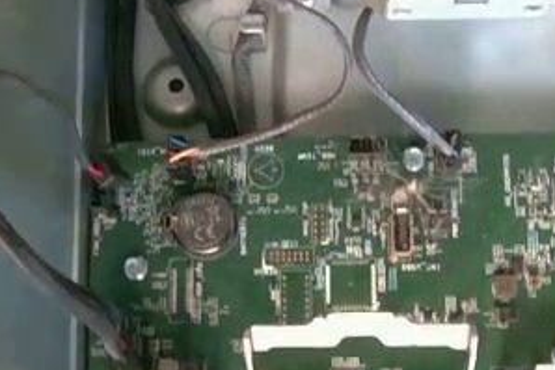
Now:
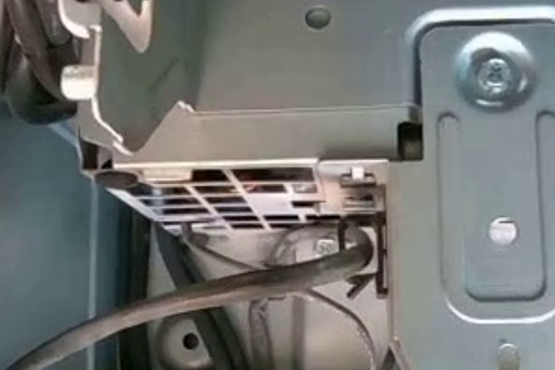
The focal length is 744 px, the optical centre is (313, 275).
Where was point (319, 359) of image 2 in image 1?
[299, 101]
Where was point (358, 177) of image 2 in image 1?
out of view
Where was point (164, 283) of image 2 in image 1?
[150, 35]
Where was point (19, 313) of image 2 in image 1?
out of view
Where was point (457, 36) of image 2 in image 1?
out of view
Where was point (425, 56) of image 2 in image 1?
out of view
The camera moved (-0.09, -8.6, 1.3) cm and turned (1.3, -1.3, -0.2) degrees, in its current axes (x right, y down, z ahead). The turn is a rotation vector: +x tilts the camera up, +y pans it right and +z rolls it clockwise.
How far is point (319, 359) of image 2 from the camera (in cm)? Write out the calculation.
Same point in image 1: (299, 101)
Lens distortion: small
With the camera's turn undone = (299, 101) rotated by (-1.3, 1.3, 0.2) degrees = (316, 119)
Parallax in y = 119 - 359 = -240 px
Pixels from centre = 119 - 275 = -156 px
Depth = (focal length * move down - pixels from centre * move ahead) / parallax = (744 * (-8.6) - (-156) * 1.3) / (-240) = (-6398.4 - (-202.8)) / (-240) = -6195.6 / (-240) = 25.8 cm
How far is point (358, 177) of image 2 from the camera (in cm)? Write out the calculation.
Same point in image 1: out of view, so can't triangulate
Estimated depth: about 17.7 cm
